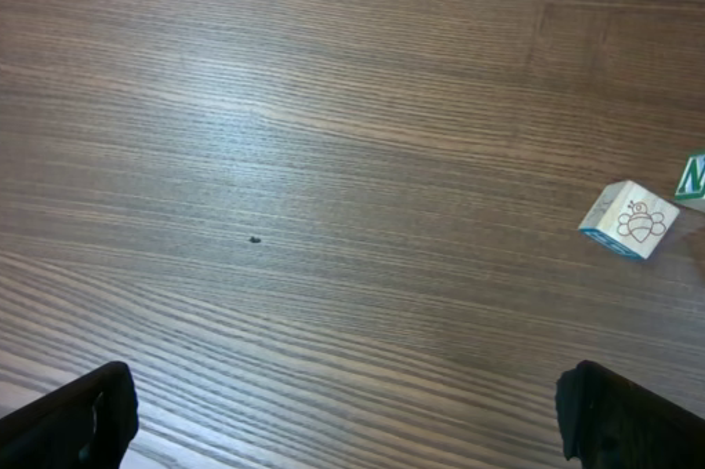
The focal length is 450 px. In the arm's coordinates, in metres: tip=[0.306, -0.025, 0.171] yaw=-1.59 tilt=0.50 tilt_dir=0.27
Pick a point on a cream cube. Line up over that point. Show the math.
Cream cube: pixel (628, 220)
Where the gripper would land: (398, 290)
Gap right in the image ≈ 0.119 m
Gap up in the image ≈ 0.042 m
Image right, in the arm's axes = (cos(yaw), sin(yaw)) = (cos(-1.59), sin(-1.59)) = (-0.019, -1.000)
Image up, in the arm's axes = (-sin(yaw), cos(yaw)) = (1.000, -0.019)
Move = gap right * image right + gap up * image up = 0.119 * (-0.019, -1.000) + 0.042 * (1.000, -0.019) = (0.040, -0.120) m
Target = tip + move = (0.306, -0.025) + (0.040, -0.120) = (0.346, -0.145) m
Distance to move = sqrt(0.040^2 + (-0.120)^2) = 0.126 m
Lined up already (within 0.02 m)? 0.126 >= 0.02, so no
